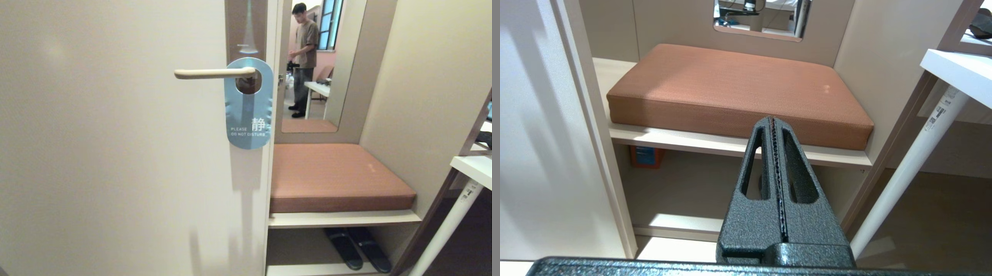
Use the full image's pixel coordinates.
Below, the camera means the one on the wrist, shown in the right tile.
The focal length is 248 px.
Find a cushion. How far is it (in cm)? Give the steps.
Location: (737, 88)
Edges: (619, 81), (863, 108)
Span in pixels = sqrt((863 - 619)^2 + (108 - 81)^2) = 245 px
Physical span ≈ 67.7 cm
Distance = focal length * physical span / span in pixels = 248 * 67.7 / 245 = 68.5 cm
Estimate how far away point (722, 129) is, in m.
0.653
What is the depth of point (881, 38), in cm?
67.3
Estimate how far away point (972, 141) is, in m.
1.250
